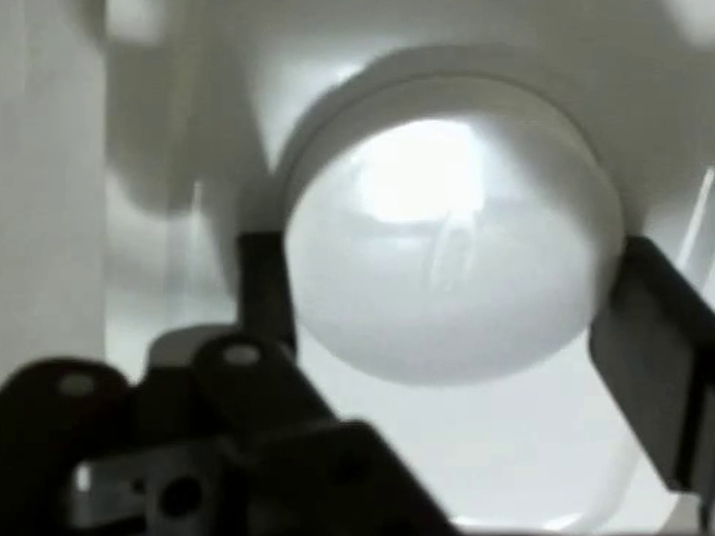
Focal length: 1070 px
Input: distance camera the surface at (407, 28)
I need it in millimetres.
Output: Approximately 148 mm
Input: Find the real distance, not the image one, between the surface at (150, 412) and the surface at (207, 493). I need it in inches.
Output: Approximately 0.4 in
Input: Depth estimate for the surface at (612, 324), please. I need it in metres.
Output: Approximately 0.165 m
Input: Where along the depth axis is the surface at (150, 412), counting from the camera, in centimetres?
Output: Approximately 12.0 cm
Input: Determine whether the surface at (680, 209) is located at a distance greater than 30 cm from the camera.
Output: No
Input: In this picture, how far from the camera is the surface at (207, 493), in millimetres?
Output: Approximately 120 mm
